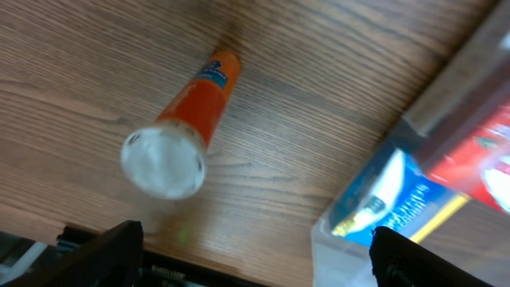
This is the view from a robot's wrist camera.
**Determine whether the white cap is narrower than 1 cm. Reply YES or NO.**
NO

